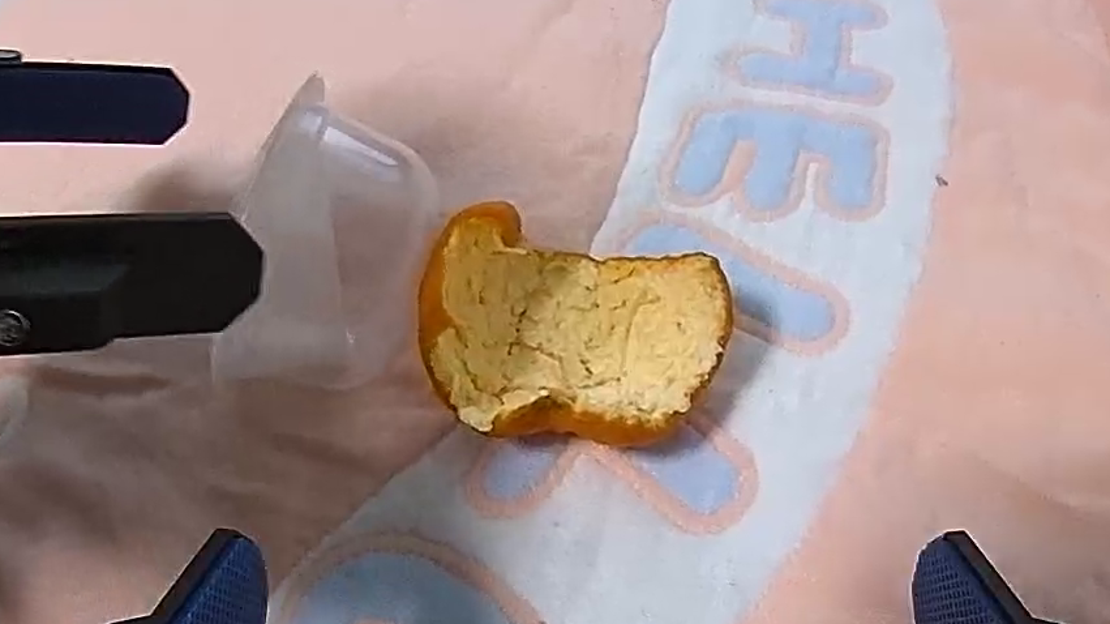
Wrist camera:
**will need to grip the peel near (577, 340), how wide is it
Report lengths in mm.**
58 mm or so.

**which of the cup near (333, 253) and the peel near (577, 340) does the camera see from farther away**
The peel is the more distant one.

